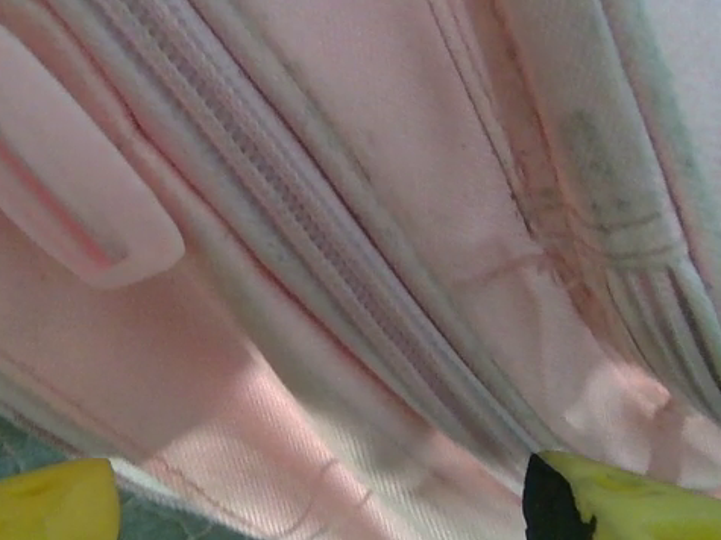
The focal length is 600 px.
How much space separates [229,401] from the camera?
12.4cm

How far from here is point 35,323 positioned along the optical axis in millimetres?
114

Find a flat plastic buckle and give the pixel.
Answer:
(52, 150)

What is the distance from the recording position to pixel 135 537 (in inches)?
5.45

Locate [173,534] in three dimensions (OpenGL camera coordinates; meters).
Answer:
(-0.047, -0.066, -0.145)

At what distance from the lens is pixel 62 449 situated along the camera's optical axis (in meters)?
0.126

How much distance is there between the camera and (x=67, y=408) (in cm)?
11.9

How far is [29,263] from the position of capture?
112 mm

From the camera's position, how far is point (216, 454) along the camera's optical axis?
0.127 meters

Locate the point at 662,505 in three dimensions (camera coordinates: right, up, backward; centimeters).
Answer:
(3.6, -2.8, -7.5)

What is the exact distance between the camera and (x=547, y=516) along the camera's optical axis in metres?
0.087
